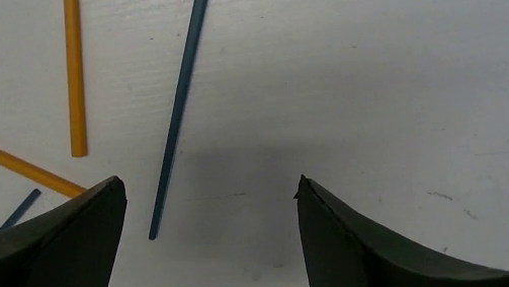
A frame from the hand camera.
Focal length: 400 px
> So is the slim dark blue handle seen at x=192, y=47 left of the fingers, or right of them?
left
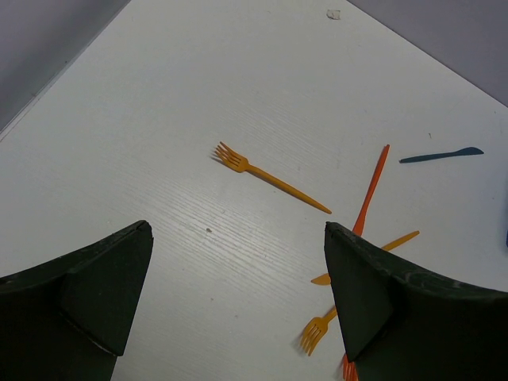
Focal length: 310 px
> So is the orange fork seen at x=270, y=178 left of the fingers, or right of them?
right
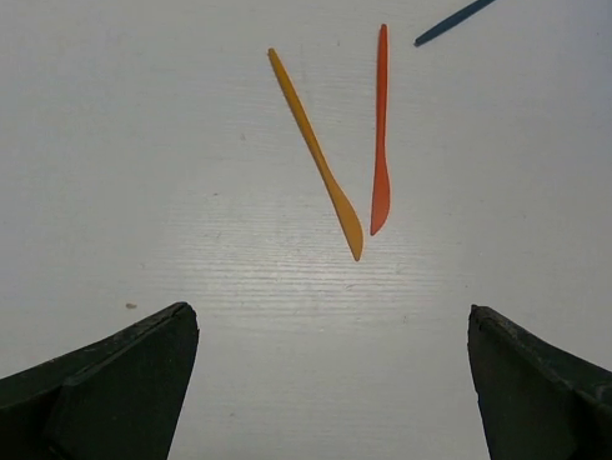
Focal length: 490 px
> So is the red-orange knife seen at x=381, y=131 left of the fingers, or right of them?
right
